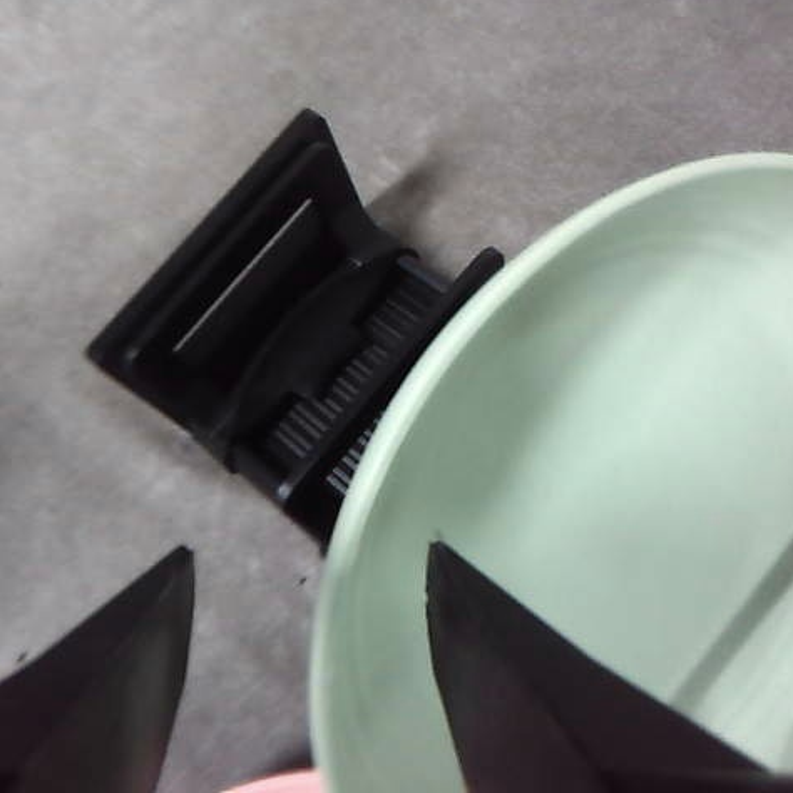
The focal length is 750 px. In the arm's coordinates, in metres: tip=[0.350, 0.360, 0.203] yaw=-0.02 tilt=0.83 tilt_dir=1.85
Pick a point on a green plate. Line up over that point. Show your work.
Green plate: pixel (596, 409)
Going straight down, the gripper lands at: (332, 582)
Offset right in the image ≈ 0.053 m
Offset up in the image ≈ 0.047 m
Image right, in the arm's axes = (cos(yaw), sin(yaw)) = (cos(-0.02), sin(-0.02)) = (1.000, -0.020)
Image up, in the arm's axes = (-sin(yaw), cos(yaw)) = (0.020, 1.000)
Move = offset right × image right + offset up × image up = 0.053 × (1.000, -0.020) + 0.047 × (0.020, 1.000) = (0.054, 0.046) m
New position = tip + move = (0.350, 0.360) + (0.054, 0.046) = (0.404, 0.406) m
Length of the move = √(0.054² + 0.046²) = 0.071 m
Lined up to begin with (within 0.02 m)? 0.071 ≥ 0.02, so no
